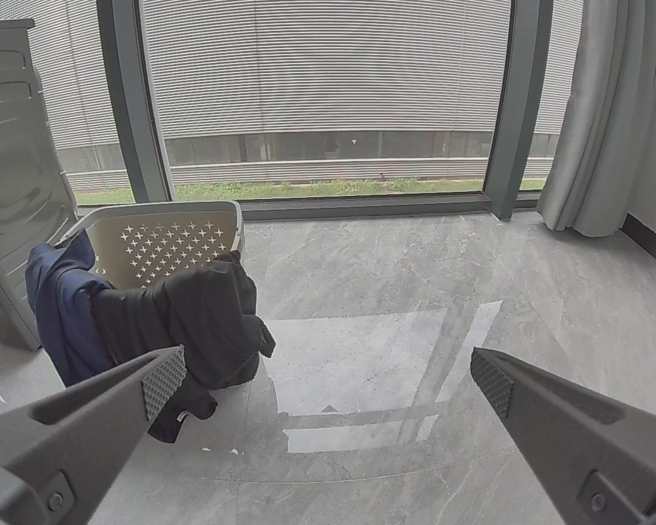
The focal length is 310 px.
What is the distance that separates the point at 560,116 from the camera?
3.473ft

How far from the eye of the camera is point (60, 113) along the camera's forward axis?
92.2cm

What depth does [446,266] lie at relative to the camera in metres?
1.02

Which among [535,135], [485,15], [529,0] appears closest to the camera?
[529,0]

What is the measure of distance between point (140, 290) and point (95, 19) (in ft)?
3.53

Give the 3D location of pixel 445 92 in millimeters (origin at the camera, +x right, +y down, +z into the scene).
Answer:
(472, -648, 1046)

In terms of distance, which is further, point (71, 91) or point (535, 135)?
point (535, 135)

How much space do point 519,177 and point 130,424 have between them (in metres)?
1.40

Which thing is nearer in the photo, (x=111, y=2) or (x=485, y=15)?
(x=111, y=2)

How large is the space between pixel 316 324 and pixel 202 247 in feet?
1.16

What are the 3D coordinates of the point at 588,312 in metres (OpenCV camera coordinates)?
(0.807, 0.193, 0.812)

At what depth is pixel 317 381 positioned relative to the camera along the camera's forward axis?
70.5 cm

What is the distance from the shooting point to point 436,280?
966 mm

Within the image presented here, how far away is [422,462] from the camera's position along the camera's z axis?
556mm

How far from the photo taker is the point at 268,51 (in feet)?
2.97

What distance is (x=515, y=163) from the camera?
108.0cm

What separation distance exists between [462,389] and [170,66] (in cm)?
135.2

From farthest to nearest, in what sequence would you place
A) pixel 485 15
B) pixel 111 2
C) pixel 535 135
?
pixel 535 135 > pixel 485 15 > pixel 111 2

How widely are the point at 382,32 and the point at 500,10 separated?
19.88 inches

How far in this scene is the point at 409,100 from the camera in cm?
105.9

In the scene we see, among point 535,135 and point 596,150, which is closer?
point 596,150

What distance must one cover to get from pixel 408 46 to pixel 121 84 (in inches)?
40.34

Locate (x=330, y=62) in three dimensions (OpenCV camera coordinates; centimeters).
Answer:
(1.4, -70.5, 95.1)
